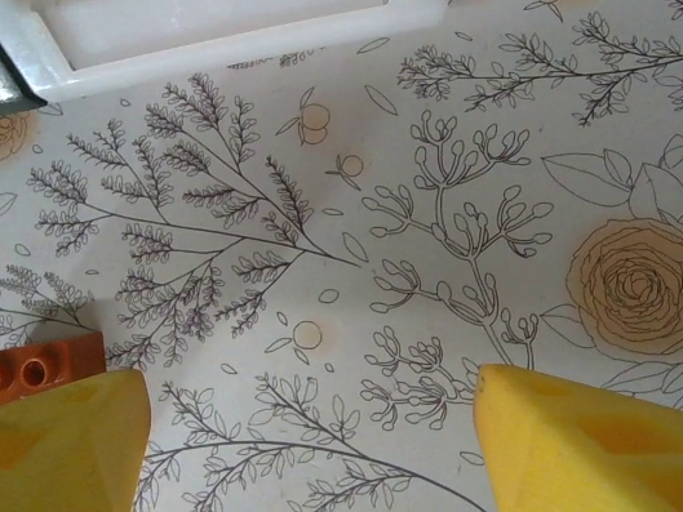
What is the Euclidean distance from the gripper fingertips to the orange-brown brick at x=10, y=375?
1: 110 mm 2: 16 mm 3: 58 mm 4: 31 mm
1
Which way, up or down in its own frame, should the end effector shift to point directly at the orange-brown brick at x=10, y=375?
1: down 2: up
1
